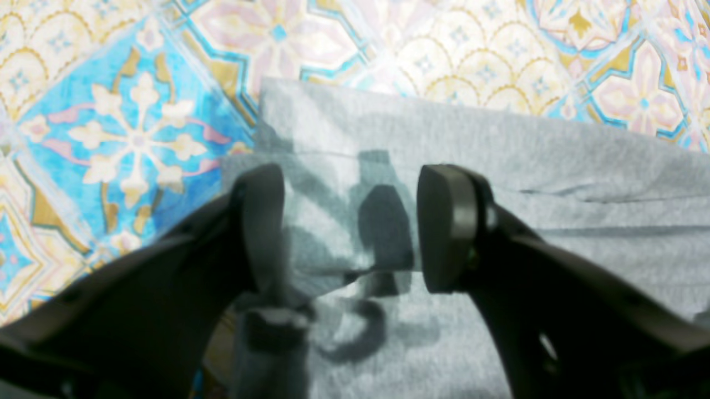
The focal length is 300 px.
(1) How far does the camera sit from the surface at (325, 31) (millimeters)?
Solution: The surface at (325, 31) sits about 167 mm away.
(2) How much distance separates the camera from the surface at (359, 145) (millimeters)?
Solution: The camera is 149 mm from the surface at (359, 145).
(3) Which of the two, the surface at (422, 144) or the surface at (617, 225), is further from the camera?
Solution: I'd go with the surface at (617, 225).
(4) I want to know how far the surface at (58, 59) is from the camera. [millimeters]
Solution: That's 146 mm.
